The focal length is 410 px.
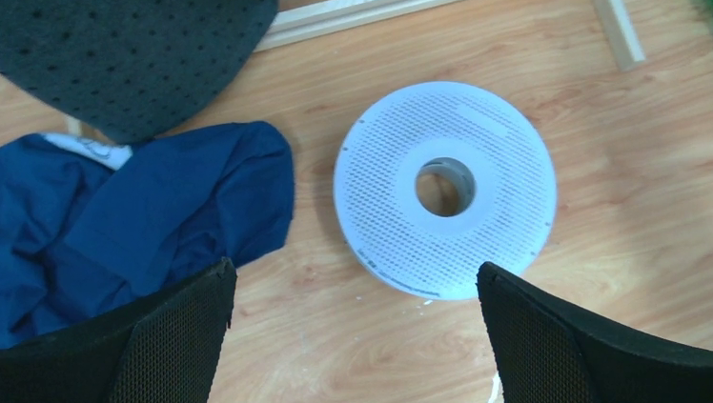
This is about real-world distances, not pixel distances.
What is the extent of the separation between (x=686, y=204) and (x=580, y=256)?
0.133 metres

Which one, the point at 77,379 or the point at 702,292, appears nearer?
the point at 77,379

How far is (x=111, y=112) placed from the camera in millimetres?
318

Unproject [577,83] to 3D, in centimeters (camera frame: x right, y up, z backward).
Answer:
(24.7, 13.2, -46.1)

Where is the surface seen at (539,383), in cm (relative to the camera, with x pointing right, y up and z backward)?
(4.4, -4.3, -9.6)

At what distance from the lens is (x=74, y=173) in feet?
1.284

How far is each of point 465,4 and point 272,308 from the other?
1.313 ft

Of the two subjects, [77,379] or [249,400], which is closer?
[77,379]

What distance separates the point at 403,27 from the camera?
470mm

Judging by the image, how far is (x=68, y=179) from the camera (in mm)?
390

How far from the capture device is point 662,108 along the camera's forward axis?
45.7 centimetres

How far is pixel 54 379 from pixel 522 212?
1.189 feet

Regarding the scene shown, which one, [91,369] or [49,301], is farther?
[49,301]

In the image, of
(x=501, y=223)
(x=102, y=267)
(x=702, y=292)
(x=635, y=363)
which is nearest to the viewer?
(x=635, y=363)

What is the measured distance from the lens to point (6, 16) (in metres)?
0.200

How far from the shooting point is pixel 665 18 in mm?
477

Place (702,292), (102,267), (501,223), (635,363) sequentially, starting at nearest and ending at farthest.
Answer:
(635,363) → (501,223) → (102,267) → (702,292)

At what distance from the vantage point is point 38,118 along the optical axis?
44.4cm

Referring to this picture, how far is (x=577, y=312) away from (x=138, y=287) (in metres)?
0.378

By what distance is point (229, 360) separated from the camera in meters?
0.404

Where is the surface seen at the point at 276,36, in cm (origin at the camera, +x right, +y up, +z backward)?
(-8.6, 17.7, -44.6)

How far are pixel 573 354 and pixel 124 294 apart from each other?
41.5cm

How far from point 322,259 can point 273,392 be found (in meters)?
0.140
